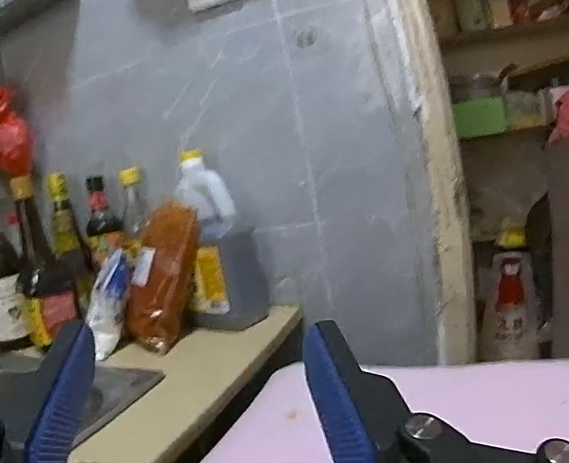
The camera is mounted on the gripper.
Which one is more in the foreground, the point at (x=207, y=443) or the point at (x=504, y=426)? Reply in plain English. The closer one is the point at (x=504, y=426).
Which one is more in the foreground, the point at (x=92, y=148) or the point at (x=309, y=445)? Reply in plain English. The closer one is the point at (x=309, y=445).
Say the depth of the point at (x=146, y=229). In cm, please. Reply in plain English. I'd estimate 72.6 centimeters.
Straight-line distance, the point at (x=504, y=426) to the point at (x=92, y=148), in cm? Reply in plain English. It comes to 76.2 centimeters.
